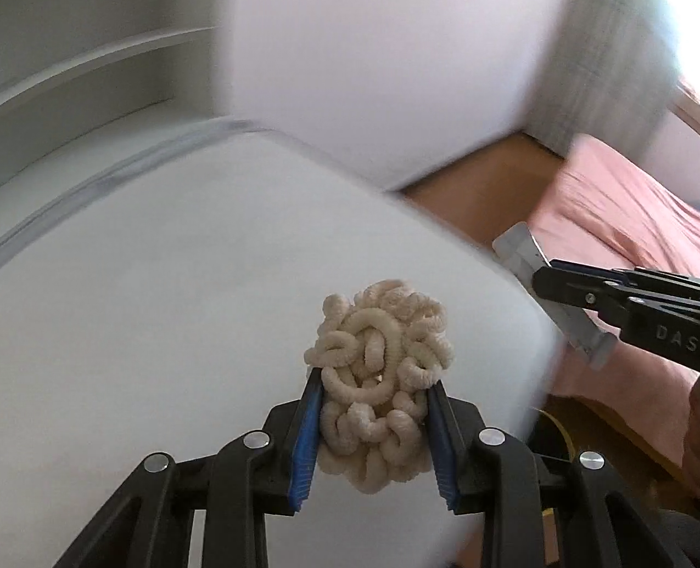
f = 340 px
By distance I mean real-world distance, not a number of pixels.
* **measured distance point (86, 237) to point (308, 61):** 64.2 cm
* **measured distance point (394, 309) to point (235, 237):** 15.7 cm
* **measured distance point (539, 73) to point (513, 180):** 106.5 cm
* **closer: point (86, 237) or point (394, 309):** point (394, 309)
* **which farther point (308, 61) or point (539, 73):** point (539, 73)
